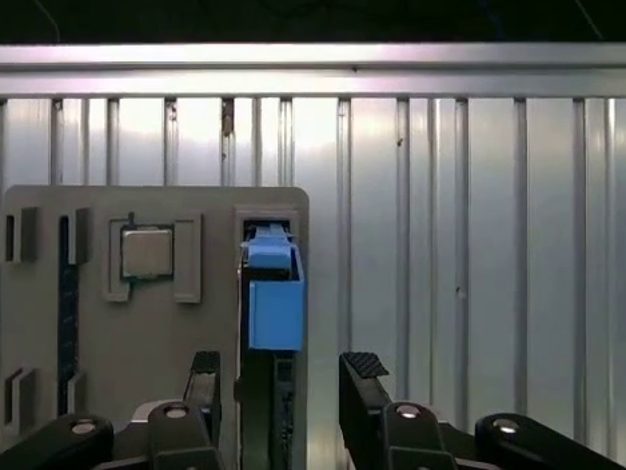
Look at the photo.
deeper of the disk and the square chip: the square chip
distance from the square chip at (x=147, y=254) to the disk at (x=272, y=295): 6 inches
